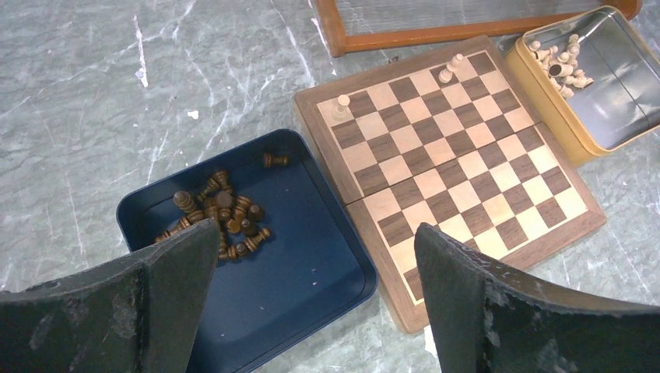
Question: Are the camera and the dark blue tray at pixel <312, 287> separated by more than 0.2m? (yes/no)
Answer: Yes.

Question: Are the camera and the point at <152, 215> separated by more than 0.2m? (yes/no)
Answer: Yes.

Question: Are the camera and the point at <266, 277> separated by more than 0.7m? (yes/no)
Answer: No.

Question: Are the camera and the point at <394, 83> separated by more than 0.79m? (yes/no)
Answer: No.

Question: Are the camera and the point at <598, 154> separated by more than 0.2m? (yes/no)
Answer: Yes.

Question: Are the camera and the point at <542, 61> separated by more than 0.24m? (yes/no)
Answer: Yes.

